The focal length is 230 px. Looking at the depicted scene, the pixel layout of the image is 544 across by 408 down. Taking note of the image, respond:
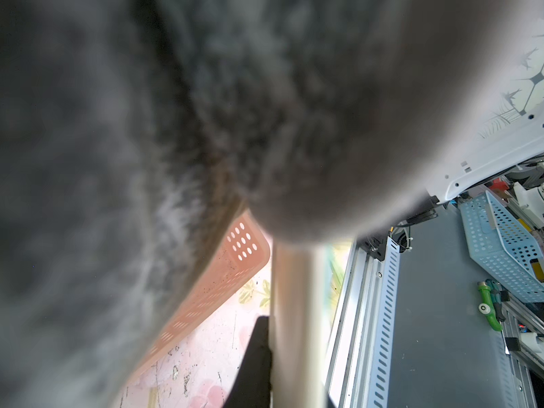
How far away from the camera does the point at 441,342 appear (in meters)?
0.469

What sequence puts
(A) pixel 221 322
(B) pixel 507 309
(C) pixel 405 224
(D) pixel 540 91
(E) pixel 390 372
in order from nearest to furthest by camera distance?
(A) pixel 221 322 → (E) pixel 390 372 → (C) pixel 405 224 → (D) pixel 540 91 → (B) pixel 507 309

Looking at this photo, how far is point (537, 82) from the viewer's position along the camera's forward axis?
492 millimetres

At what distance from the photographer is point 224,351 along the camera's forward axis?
296 millimetres

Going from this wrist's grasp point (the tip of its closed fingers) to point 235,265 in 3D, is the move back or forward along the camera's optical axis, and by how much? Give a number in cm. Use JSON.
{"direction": "forward", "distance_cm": 24.4}

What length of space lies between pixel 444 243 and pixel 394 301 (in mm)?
291

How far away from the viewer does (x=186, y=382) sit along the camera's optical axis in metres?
0.267

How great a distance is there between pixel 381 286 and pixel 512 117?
529 millimetres

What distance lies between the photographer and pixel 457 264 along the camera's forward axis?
1.994ft

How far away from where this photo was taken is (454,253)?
621mm

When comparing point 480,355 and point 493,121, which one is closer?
point 480,355

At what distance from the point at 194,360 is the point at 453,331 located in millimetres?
543

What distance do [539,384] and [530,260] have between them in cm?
35.4

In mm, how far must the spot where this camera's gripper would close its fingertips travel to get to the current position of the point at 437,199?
393

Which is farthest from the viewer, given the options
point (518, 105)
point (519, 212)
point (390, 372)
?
point (519, 212)

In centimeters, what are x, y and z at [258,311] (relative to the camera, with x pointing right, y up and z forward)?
(-1.9, -14.5, 33.3)

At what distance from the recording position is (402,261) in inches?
20.26

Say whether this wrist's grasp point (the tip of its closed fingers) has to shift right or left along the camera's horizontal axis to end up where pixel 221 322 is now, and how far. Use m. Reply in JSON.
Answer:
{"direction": "left", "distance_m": 0.069}

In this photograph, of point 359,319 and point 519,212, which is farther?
point 519,212

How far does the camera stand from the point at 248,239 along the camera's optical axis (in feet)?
0.977

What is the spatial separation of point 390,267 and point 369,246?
7.0 cm

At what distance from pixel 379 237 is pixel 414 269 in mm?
120

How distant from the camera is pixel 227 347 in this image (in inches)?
11.80

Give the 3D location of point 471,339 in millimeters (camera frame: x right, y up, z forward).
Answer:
(451, -286, 514)

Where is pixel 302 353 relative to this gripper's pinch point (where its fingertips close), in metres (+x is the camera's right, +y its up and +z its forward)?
(0.005, 0.013, -0.037)

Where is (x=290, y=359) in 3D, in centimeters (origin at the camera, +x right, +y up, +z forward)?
(0.5, -3.8, 6.0)

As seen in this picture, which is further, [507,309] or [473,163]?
[507,309]
